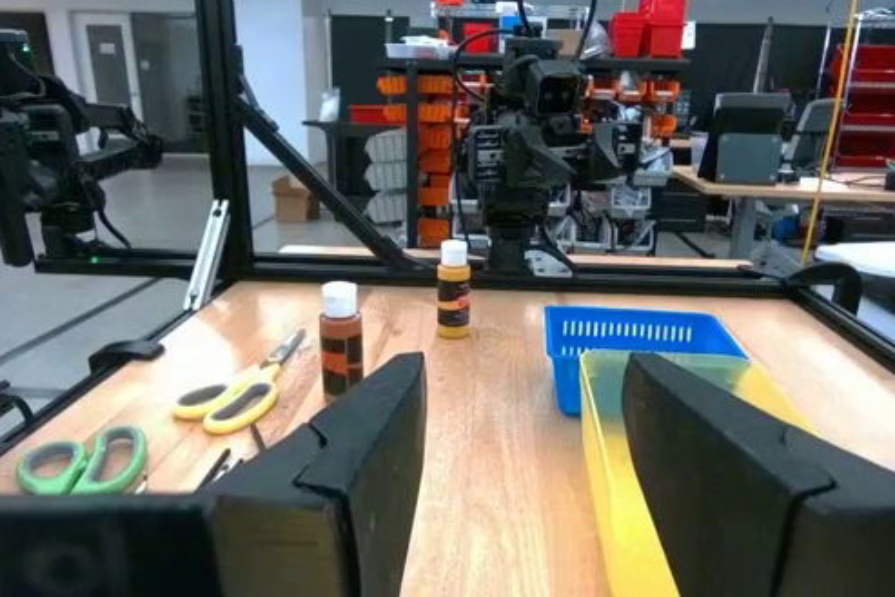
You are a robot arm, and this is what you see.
(1) Suppose the left side of the image were blacked out. Would the green scissors be hidden?
Solution: Yes
(2) Suppose a robot must pull the green scissors, not push it, so it ends up further off-centre in the image. Which side of the green scissors should the gripper hold, left or right?
Solution: Left
(3) If this photo were flipped horizontally, would the white cap at (340, 291) appear on the left or right side of the gripper?
Solution: Right
